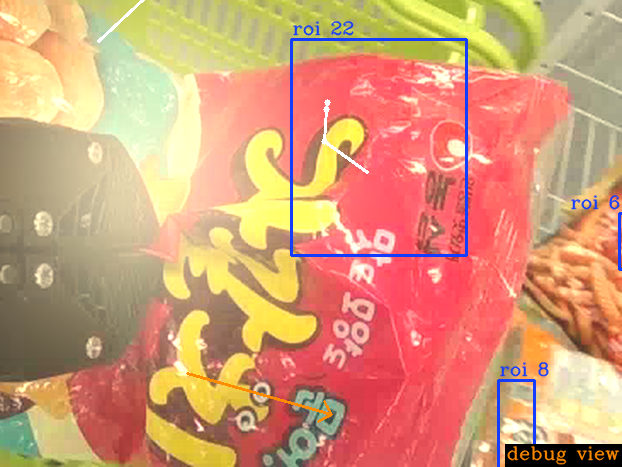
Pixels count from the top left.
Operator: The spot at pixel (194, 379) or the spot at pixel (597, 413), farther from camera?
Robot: The spot at pixel (597, 413)
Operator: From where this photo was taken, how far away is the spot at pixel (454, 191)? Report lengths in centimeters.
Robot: Approx. 17.7 cm
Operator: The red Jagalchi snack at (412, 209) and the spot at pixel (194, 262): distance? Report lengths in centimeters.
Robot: Approx. 6.1 cm
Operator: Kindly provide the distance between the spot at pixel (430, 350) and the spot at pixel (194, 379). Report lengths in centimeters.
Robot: Approx. 6.3 cm
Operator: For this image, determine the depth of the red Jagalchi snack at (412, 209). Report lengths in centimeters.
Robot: Approx. 17.4 cm
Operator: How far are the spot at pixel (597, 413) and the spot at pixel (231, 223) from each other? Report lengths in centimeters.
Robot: Approx. 38.2 cm
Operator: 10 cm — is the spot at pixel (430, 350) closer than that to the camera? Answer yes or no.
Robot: No
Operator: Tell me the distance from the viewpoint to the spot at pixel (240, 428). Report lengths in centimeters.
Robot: Approx. 17.4 cm
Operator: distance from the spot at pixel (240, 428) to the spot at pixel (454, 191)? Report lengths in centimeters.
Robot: Approx. 8.4 cm
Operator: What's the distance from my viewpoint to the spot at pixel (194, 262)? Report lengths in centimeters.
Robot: Approx. 18.7 cm
